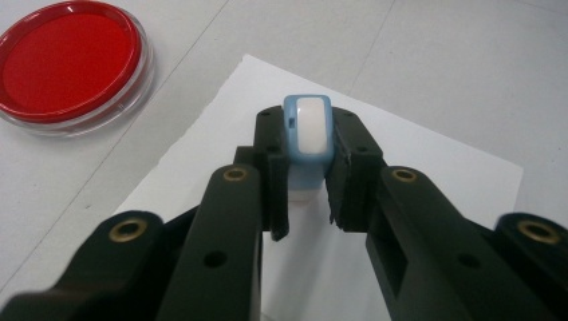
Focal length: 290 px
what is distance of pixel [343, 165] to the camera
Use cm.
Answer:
8.4
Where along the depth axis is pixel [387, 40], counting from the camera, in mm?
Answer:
160
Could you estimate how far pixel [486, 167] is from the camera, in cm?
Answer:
13.0
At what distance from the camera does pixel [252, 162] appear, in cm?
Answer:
8.5
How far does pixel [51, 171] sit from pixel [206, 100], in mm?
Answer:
80
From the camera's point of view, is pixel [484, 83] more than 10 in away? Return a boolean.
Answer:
False
